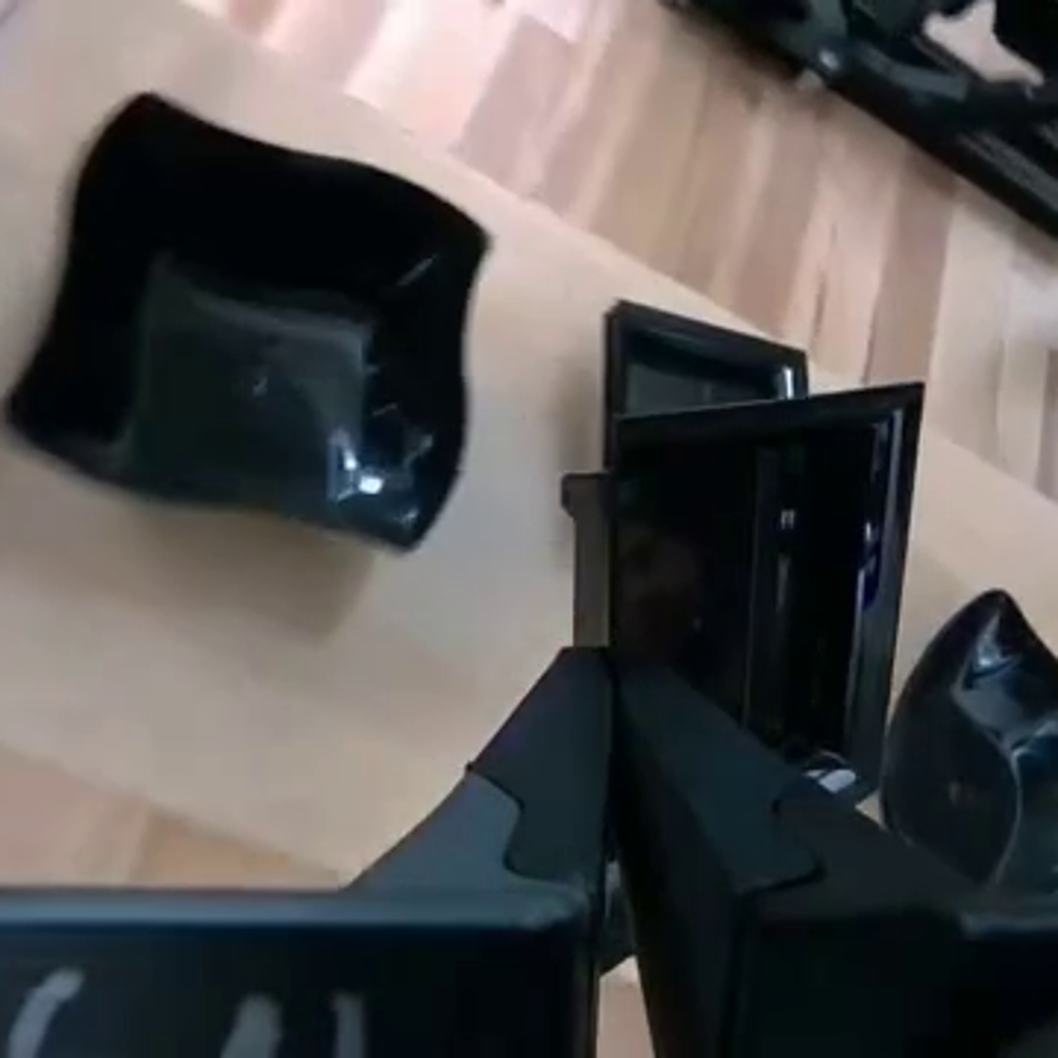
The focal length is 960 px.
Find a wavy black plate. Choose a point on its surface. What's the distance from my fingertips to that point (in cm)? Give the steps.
Where the fingertips would meet: at (622, 704), depth ≈ 11.0 cm
Wavy black plate: at (242, 380), depth ≈ 22.7 cm
Forward = object depth − fingertip depth = 22.7 − 11.0 = 11.7 cm
Right of the fingertips ≈ -8.0 cm
Down from the fingertips ≈ -5.7 cm
Total distance = √(forward² + right² + down²) = √(11.7² + (-8.0)² + (-5.7)²) = 15.3 cm
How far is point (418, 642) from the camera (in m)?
0.232
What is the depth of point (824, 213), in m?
0.564
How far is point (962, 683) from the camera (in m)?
0.279
